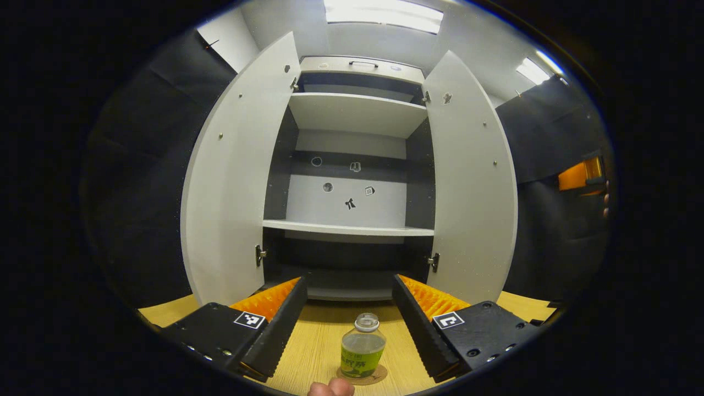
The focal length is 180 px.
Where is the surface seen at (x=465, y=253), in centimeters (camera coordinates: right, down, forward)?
(22.7, 12.3, 30.2)

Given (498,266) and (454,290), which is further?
(454,290)

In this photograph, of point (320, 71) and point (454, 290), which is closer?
point (454, 290)

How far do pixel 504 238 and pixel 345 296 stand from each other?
1.305ft

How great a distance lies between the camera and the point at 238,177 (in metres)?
0.263

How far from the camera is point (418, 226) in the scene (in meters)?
0.578

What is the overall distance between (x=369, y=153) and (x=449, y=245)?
1.673 feet

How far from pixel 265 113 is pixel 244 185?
0.192 metres

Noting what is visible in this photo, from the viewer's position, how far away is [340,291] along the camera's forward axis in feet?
1.427

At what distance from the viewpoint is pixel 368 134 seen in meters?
0.707

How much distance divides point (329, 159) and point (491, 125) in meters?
0.581

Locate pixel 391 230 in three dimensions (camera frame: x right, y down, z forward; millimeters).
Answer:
(88, 79, 423)

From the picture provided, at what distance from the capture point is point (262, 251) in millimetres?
375

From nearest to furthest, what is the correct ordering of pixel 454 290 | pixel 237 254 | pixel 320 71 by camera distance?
pixel 237 254
pixel 454 290
pixel 320 71

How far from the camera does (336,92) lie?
0.601 metres

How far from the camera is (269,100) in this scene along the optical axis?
315 millimetres

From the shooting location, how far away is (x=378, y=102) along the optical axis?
1.573 feet

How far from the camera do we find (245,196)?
0.295 metres

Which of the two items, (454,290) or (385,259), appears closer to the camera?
(454,290)

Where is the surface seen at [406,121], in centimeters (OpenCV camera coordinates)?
(18.8, -33.4, 57.9)

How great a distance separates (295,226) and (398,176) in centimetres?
48.6

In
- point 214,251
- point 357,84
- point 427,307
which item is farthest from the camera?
point 357,84

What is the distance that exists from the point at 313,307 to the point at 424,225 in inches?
19.11
